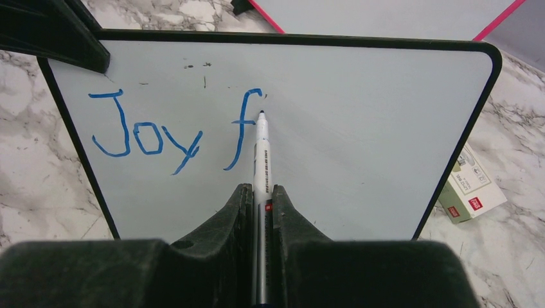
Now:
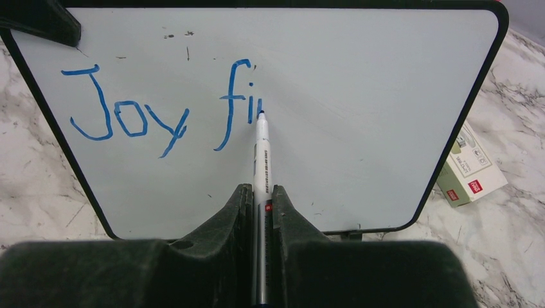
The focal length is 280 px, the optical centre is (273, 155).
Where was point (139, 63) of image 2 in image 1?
[160, 89]
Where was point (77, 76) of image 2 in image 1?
[102, 99]
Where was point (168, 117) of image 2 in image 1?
[183, 137]
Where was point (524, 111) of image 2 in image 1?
[522, 130]
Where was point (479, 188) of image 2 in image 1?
[479, 205]
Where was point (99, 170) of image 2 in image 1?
[117, 185]
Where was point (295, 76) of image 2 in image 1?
[301, 100]
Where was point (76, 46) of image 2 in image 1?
[104, 73]
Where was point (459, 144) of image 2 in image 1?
[459, 163]
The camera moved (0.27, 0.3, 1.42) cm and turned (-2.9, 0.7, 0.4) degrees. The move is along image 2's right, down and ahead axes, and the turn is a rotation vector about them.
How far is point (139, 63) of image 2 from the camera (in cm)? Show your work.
Same point in image 1: (160, 89)
Lens distortion: small
With the camera's turn undone = (160, 89) rotated by (2.9, -0.7, -0.4) degrees = (154, 74)
Parallax in x = 154 - 139 = 15 px
Pixels from centre = 154 - 273 = -119 px
Depth = (focal length × move right - pixels from centre × move ahead) / parallax = (280 × 0.27 - (-119) × 1.42) / 15 = (75.6 - (-168.98)) / 15 = 244.58 / 15 = 16.3 cm
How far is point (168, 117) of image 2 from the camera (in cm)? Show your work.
Same point in image 1: (183, 137)
Lens distortion: small
With the camera's turn undone = (183, 137) rotated by (2.9, -0.7, -0.4) degrees = (179, 123)
Parallax in x = 179 - 168 = 11 px
Pixels from centre = 179 - 273 = -94 px
Depth = (focal length × move right - pixels from centre × move ahead) / parallax = (280 × 0.27 - (-94) × 1.42) / 11 = (75.6 - (-133.48)) / 11 = 209.08 / 11 = 19.0 cm
